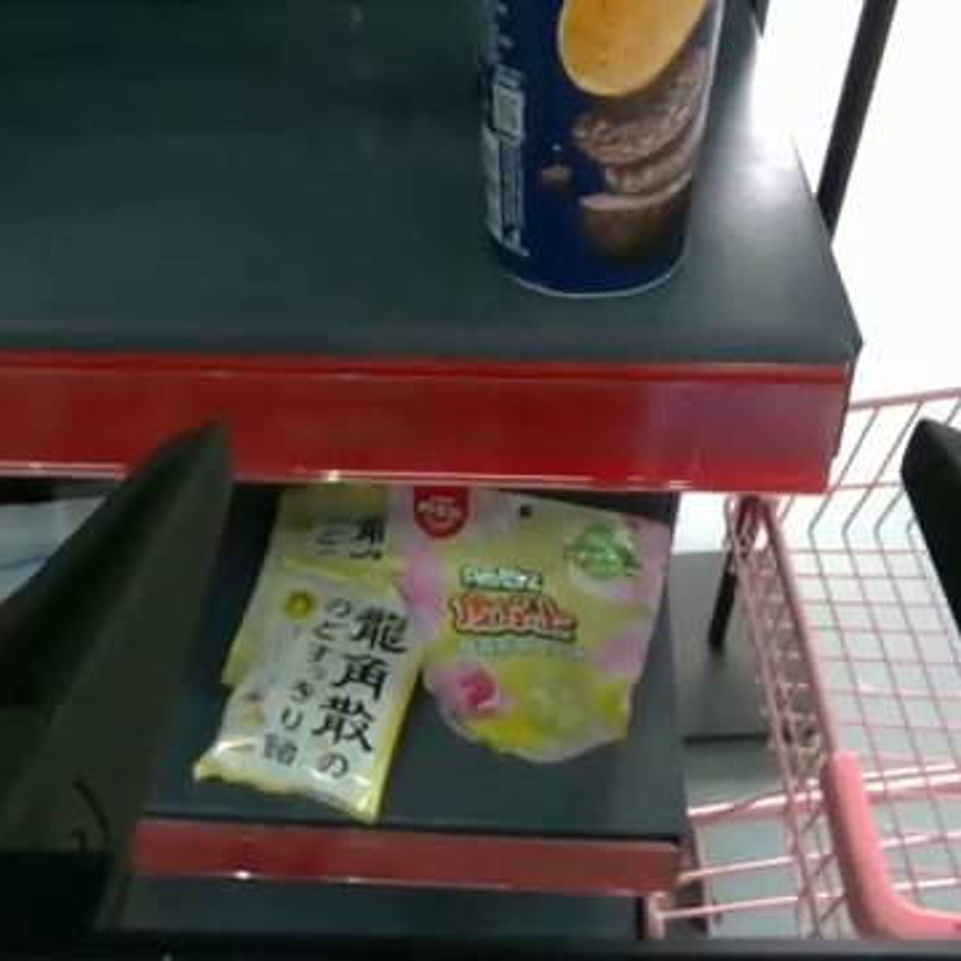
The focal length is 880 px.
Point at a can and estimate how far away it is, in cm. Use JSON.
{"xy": [596, 65], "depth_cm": 21.4}
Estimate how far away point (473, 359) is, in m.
0.257
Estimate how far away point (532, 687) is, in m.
0.562
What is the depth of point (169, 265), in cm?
29.4
